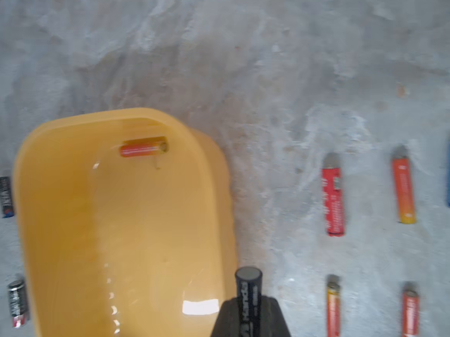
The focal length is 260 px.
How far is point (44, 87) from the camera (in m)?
0.279
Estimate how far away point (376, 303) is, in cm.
20.4
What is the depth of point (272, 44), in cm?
20.6
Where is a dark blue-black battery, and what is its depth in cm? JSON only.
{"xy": [4, 182], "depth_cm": 30.7}
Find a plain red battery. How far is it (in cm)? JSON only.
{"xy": [330, 171], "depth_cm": 19.2}
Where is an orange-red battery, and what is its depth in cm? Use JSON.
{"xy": [400, 164], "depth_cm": 18.2}
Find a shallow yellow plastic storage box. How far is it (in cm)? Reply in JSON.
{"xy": [125, 224], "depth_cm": 25.9}
